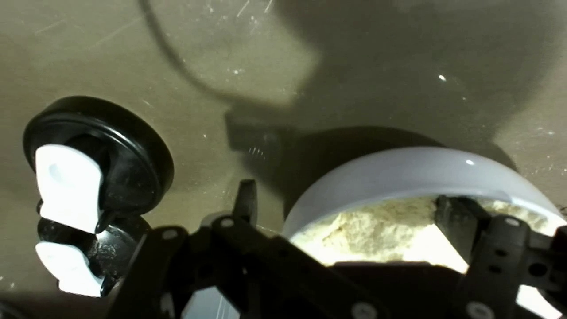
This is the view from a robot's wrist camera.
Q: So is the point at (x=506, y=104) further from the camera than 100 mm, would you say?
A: Yes.
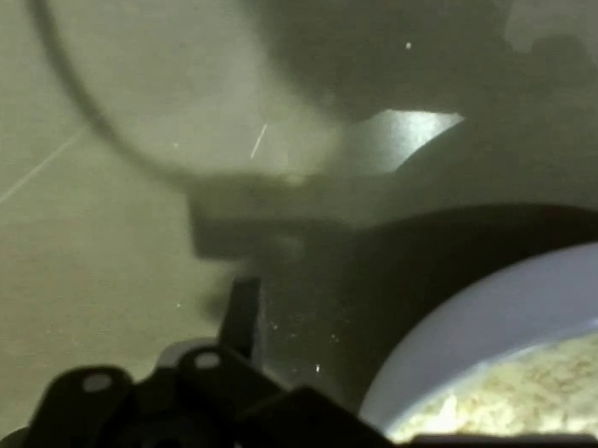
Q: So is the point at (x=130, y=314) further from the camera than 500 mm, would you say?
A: No.
